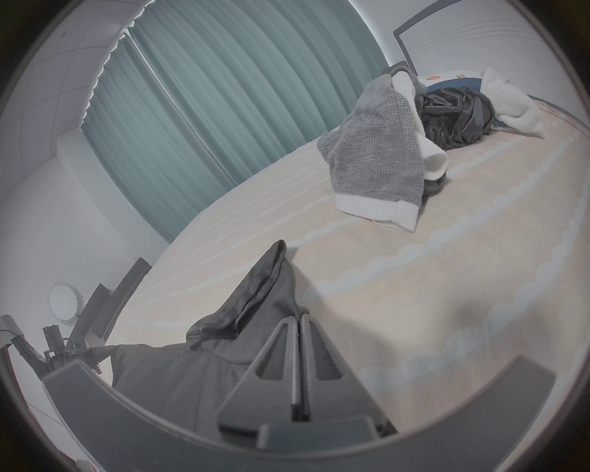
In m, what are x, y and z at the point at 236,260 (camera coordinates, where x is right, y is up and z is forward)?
(-0.099, -0.042, 0.260)

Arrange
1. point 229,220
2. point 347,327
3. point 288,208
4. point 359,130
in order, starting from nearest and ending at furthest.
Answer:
point 347,327
point 359,130
point 288,208
point 229,220

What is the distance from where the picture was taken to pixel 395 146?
130 millimetres

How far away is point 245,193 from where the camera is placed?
718 mm

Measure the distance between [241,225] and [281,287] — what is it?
27.1 cm

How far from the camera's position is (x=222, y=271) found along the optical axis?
261mm

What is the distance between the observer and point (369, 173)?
0.16 meters

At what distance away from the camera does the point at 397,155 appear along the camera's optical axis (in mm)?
132

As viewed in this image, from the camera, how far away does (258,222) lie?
326 mm

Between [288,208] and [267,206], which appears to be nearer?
[288,208]

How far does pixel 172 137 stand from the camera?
1.17 metres

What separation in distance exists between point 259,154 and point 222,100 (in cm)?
58.1

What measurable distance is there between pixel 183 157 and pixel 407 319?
189.8 cm

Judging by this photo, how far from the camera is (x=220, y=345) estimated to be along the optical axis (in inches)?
5.24

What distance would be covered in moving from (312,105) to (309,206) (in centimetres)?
128.0

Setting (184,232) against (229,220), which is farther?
(184,232)

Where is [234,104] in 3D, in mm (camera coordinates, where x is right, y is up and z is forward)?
(-494, 1092, 1036)

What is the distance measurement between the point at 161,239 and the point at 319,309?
2721 millimetres

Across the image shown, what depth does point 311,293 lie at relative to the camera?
13.7 centimetres

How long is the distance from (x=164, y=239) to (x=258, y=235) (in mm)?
2599

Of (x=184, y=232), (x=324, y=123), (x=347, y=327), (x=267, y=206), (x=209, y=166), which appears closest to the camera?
(x=347, y=327)

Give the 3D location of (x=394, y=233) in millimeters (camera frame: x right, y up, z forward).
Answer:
(94, 3, 135)

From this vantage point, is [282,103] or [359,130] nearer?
[359,130]
